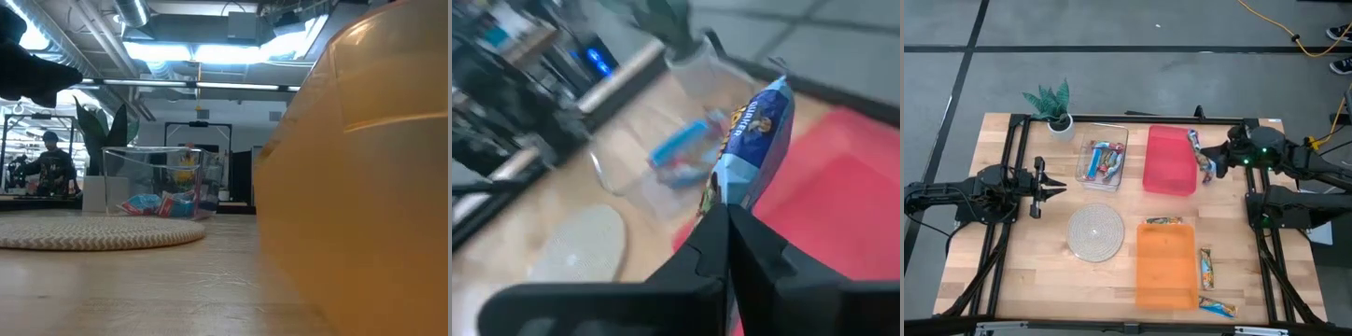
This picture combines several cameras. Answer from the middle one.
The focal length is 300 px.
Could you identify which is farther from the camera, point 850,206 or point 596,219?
point 596,219

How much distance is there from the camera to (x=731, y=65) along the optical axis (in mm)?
445

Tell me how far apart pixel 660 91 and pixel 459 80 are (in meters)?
0.358

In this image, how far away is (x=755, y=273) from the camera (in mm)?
70

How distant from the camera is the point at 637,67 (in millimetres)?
803

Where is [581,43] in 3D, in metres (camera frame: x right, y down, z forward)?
(-0.711, -0.944, 2.347)

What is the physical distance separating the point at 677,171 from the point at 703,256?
394 mm

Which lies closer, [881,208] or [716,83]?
[881,208]

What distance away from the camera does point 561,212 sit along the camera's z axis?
0.584 m

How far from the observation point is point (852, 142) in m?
0.348

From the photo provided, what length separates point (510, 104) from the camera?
20.18 inches

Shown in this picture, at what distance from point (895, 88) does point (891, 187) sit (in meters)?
1.291

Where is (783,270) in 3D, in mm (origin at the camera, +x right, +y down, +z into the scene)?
(22, 21, 59)

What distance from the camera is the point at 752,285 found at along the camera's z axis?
0.073 metres

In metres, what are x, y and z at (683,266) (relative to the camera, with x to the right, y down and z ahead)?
(0.002, 0.020, 0.062)

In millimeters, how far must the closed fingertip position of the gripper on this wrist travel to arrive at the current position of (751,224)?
26

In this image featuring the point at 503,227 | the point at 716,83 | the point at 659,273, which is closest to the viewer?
the point at 659,273

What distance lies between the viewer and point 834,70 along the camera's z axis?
5.004 feet

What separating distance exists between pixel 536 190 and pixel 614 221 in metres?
0.278

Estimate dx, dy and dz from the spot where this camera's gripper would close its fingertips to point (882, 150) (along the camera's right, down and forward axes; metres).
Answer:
(0.208, -0.037, 0.206)

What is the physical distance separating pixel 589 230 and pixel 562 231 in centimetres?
6.4

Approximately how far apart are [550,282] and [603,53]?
2.197 m

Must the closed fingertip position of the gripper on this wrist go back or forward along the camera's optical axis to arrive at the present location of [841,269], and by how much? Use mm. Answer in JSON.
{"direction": "forward", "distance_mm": 185}

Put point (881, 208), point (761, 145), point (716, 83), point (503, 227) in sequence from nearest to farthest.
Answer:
1. point (761, 145)
2. point (881, 208)
3. point (716, 83)
4. point (503, 227)

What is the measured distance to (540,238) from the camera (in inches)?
22.48

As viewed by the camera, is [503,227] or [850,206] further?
[503,227]

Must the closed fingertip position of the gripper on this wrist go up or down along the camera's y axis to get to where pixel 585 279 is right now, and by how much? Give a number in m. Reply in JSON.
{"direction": "down", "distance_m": 0.142}
